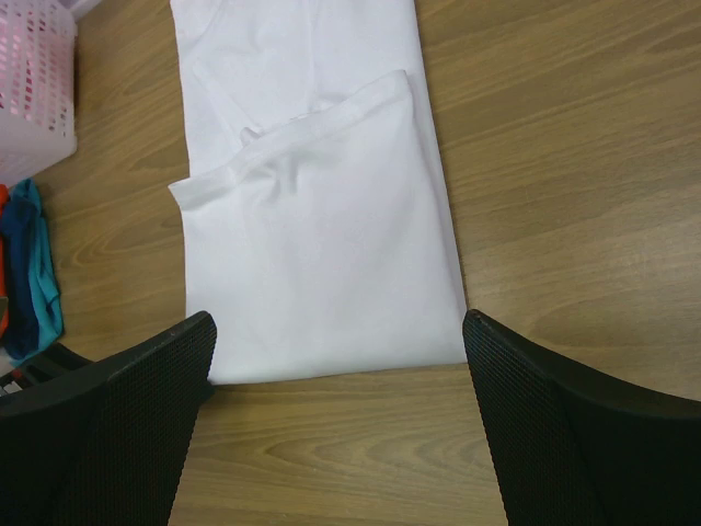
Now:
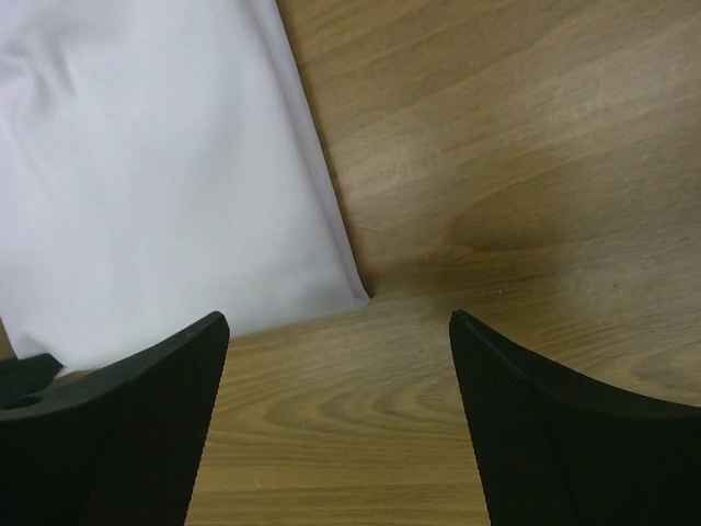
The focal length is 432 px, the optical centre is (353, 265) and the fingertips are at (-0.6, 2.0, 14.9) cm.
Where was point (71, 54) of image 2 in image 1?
[301, 170]
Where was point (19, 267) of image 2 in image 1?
[216, 302]
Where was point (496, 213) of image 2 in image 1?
[568, 319]
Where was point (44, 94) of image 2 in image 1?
[277, 191]
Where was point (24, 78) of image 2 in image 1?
[269, 180]
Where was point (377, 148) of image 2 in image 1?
[488, 264]
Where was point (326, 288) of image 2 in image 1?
[448, 344]
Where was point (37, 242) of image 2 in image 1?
[237, 286]
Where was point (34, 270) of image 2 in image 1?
[228, 306]
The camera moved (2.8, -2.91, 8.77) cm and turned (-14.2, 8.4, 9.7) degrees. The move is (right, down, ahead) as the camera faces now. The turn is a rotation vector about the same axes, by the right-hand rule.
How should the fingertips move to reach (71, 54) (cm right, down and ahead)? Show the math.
Same point in image 1: (301, 170)
Lens distortion: small
With the camera's turn undone = (301, 170) rotated by (14.2, -8.4, -9.7) degrees = (200, 61)
Shift in x = 200 - 71 = 129 px
Pixels from centre = 200 - 353 = -153 px
Depth = (focal length * move right - pixels from centre * move ahead) / shift = (432 * 2.8 - (-153) * 8.77) / 129 = (1209.6 - (-1341.81)) / 129 = 2551.41 / 129 = 19.8 cm
Right of the camera: about -13.1 cm
Down from the camera: about -9.8 cm
Offset = (right, down, depth) - fingertips = (-13.1, -9.8, 19.8) - (-0.6, 2.0, 14.9) = (-12.5, -11.8, 4.9) cm
Between the fingers? no
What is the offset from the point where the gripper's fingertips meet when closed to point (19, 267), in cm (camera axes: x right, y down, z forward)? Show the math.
Same point in image 1: (216, 302)
Lens distortion: small
With the camera's turn undone = (216, 302) rotated by (14.2, -8.4, -9.7) degrees = (141, 223)
Shift in x = 141 - 19 = 122 px
Pixels from centre = 141 - 353 = -212 px
Depth = (focal length * move right - pixels from centre * move ahead) / shift = (432 * 2.8 - (-212) * 8.77) / 122 = (1209.6 - (-1859.24)) / 122 = 3068.84 / 122 = 25.2 cm
Right of the camera: about -19.8 cm
Down from the camera: about 0.2 cm
Offset = (right, down, depth) - fingertips = (-19.8, 0.2, 25.2) - (-0.6, 2.0, 14.9) = (-19.2, -1.8, 10.3) cm
Between the fingers? no
